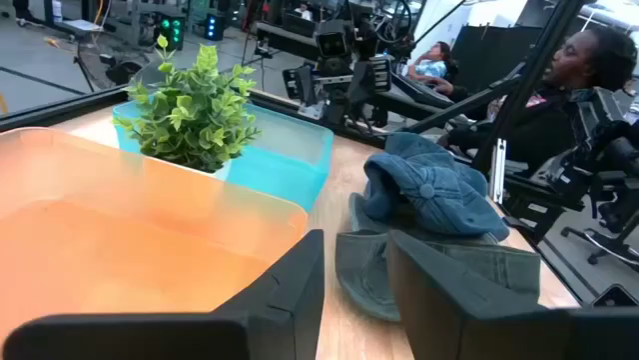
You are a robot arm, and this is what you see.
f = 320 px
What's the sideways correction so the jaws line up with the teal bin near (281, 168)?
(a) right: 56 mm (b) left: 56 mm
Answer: (b)
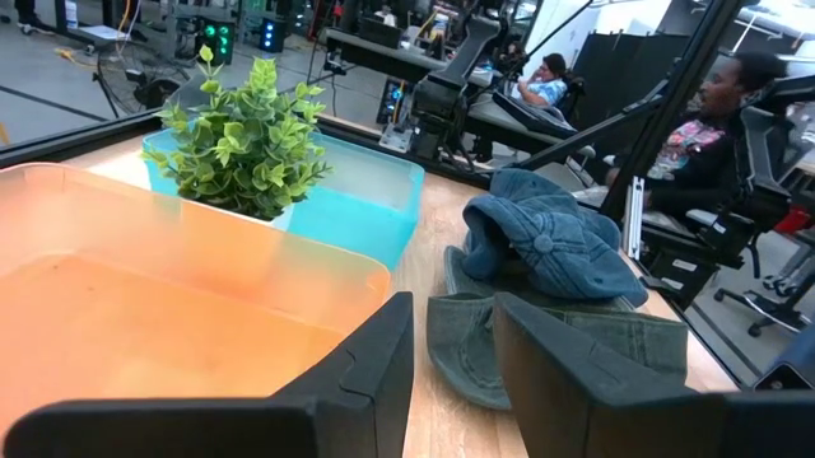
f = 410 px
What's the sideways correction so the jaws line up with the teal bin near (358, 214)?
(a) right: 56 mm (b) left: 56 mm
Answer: (b)
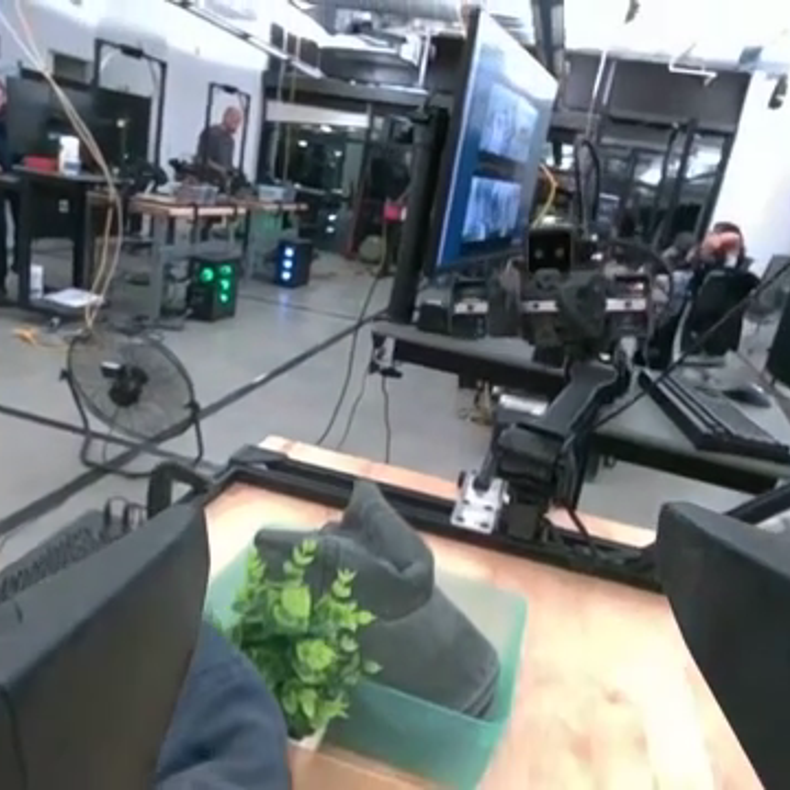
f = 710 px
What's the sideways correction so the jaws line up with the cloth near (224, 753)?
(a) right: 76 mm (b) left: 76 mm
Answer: (b)
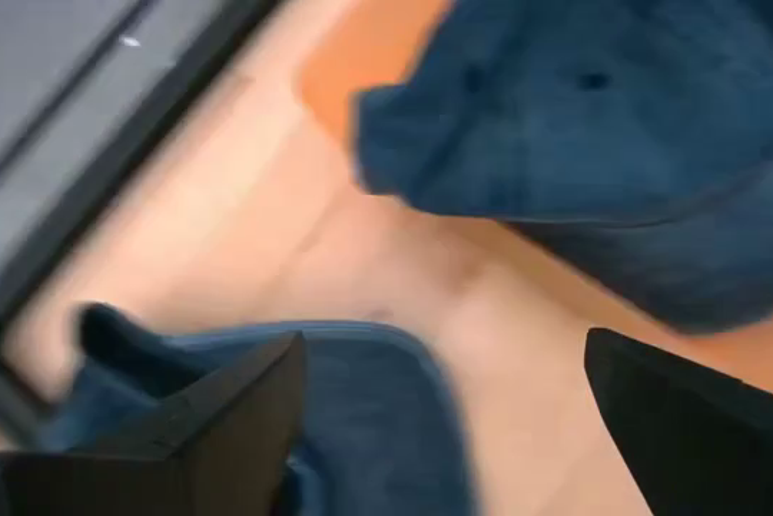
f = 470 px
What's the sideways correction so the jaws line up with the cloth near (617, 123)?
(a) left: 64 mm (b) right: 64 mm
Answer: (b)
